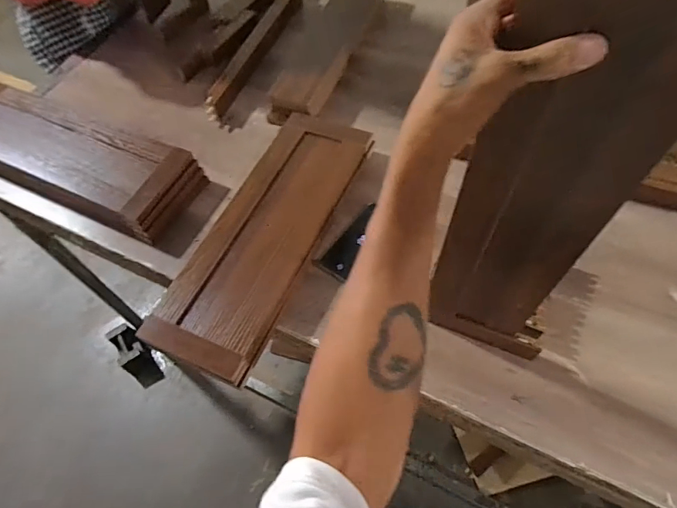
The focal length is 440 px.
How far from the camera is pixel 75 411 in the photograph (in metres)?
1.547

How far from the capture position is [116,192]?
0.782 meters

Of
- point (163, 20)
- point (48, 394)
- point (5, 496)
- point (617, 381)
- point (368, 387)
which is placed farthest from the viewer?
point (48, 394)

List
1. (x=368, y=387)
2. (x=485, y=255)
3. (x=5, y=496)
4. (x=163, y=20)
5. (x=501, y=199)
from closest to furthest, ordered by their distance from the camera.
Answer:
(x=368, y=387) → (x=501, y=199) → (x=485, y=255) → (x=163, y=20) → (x=5, y=496)

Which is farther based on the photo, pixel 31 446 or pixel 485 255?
pixel 31 446

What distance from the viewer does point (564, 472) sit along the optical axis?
59.0cm

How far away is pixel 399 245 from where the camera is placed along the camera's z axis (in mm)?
319

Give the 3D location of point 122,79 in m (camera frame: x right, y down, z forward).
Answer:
(-0.497, -0.390, 1.018)

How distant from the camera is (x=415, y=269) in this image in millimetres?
326

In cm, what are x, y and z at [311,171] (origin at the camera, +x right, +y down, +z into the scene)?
(-5.3, -14.5, 81.4)

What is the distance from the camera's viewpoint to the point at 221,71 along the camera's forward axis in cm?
102.3

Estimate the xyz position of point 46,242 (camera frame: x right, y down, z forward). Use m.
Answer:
(-0.765, -0.024, 1.113)

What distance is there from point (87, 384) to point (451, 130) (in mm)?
1752

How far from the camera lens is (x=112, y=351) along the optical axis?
161.9cm

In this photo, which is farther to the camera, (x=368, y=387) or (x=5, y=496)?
(x=5, y=496)

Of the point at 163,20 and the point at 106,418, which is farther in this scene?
the point at 106,418

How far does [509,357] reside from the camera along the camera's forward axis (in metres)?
0.667

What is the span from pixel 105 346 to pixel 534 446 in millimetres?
1567

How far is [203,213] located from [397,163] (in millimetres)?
598

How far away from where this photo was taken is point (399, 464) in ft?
1.014

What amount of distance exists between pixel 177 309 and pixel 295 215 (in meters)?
0.252

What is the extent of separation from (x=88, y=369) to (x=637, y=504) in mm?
1722

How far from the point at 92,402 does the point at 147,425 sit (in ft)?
0.859
